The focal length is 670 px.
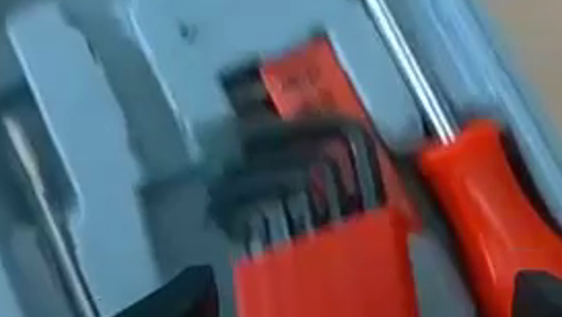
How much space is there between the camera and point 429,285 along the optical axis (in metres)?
0.137

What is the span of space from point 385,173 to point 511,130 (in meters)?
0.029

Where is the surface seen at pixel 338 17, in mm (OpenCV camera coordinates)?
(13, -32, 154)

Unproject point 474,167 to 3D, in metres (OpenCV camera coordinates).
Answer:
(0.041, 0.002, 0.138)

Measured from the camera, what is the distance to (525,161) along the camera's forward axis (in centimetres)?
14.0

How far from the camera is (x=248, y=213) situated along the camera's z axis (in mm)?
144

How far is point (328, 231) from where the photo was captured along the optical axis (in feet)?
0.448

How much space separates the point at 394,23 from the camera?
15.2cm

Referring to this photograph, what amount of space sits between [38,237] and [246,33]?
6.4cm

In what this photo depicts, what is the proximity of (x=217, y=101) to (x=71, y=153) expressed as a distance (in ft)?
0.111

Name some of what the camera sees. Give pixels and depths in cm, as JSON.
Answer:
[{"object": "screwdriver", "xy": [433, 116], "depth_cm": 14.6}]

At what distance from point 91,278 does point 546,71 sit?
4.81 inches

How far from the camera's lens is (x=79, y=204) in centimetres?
14.7

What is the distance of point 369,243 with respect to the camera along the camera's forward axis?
0.134m

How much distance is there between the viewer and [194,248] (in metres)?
0.146
